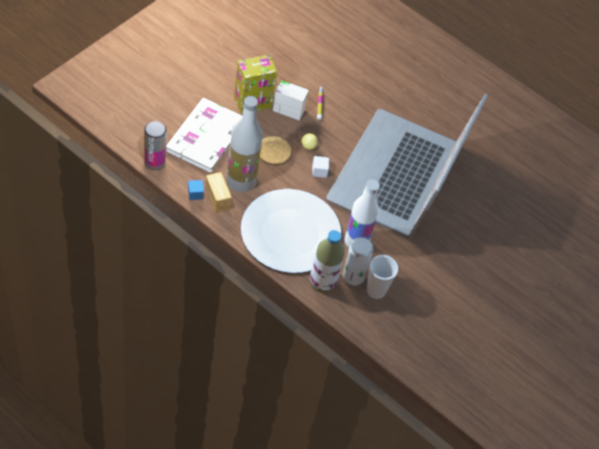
I'd like the distance from the camera to the bottle @ (244, 149).
(a) 59 centimeters
(b) 275 centimeters
(c) 27 centimeters
(d) 127 centimeters
Answer:
b
From the camera, how far is the block @ (320, 166)?
(a) 450 centimeters
(b) 694 centimeters
(c) 291 centimeters
(d) 189 centimeters
Answer:
c
Would you say point (267, 283) or point (491, 271) is farther from the camera?
(a) point (491, 271)
(b) point (267, 283)
Answer:
b
distance from camera to the book @ (204, 135)?
(a) 138 centimeters
(b) 295 centimeters
(c) 202 centimeters
Answer:
b
Compute the depth of point (155, 198) in camera coordinates.
(a) 3534 centimeters
(b) 811 centimeters
(c) 389 centimeters
(d) 1693 centimeters
Answer:
c
Which of point (187, 224) or point (337, 222) is the shorter distance from the camera?
(a) point (187, 224)
(b) point (337, 222)
Answer:
b
